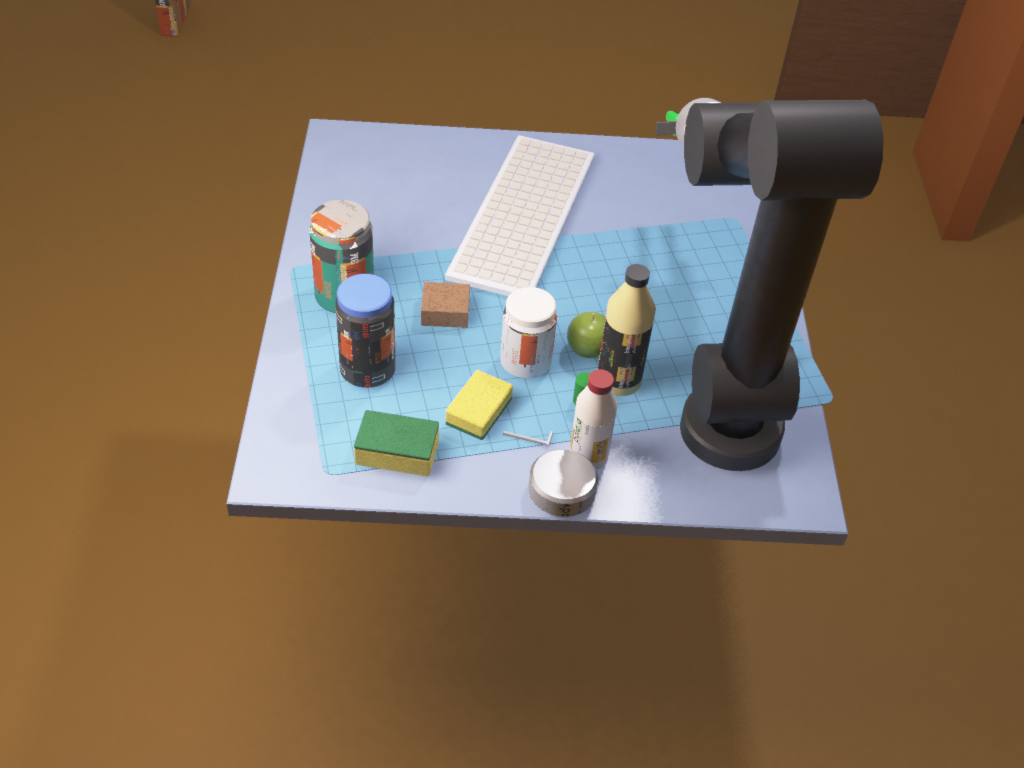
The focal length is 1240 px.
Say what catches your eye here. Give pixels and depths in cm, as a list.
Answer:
- keyboard (521, 217): 188.4 cm
- can (563, 483): 152.3 cm

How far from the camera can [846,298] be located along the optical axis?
293.5 centimetres

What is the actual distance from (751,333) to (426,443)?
41.9cm

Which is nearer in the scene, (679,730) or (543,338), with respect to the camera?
(543,338)

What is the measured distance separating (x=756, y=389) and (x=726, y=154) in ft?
0.935

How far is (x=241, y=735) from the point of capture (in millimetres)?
2109

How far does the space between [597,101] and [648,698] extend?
1805mm

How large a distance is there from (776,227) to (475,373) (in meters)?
0.480

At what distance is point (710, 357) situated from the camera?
1.521m

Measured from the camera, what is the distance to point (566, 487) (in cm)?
151.9

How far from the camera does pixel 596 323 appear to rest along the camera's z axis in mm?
1678

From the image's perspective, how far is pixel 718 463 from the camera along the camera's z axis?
1.585 meters

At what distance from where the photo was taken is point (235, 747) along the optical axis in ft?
6.870

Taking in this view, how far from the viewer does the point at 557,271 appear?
72.12 inches

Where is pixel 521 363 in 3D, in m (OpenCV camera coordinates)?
(0.013, -0.027, 1.656)

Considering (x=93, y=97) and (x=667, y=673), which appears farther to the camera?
(x=93, y=97)

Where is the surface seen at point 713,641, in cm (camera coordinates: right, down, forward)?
(37.0, 47.3, 228.5)
